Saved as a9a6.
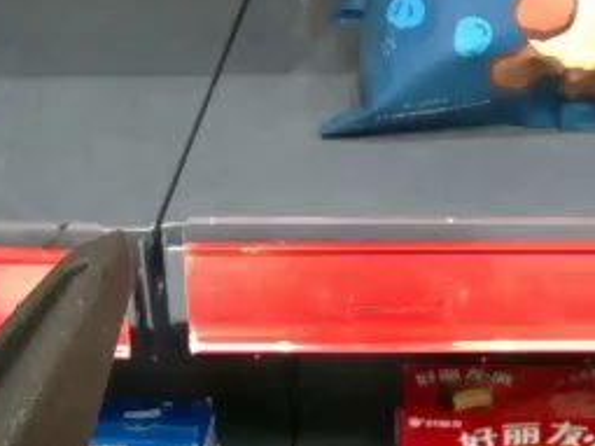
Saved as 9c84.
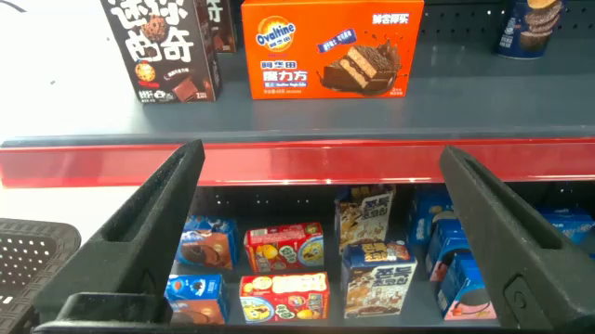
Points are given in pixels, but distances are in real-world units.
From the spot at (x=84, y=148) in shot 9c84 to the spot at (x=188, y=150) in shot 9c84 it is 8.8 in.
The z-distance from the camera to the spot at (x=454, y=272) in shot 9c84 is 19.7 in.
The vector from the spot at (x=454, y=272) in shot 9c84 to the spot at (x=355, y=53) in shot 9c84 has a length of 15.7 in.
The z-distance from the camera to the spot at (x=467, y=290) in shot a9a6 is 11.0 in.
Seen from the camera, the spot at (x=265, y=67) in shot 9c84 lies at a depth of 12.5 in.
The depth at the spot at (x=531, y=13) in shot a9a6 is 11.7 in.
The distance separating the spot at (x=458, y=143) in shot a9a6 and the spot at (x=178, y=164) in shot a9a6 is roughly 4.6 in.
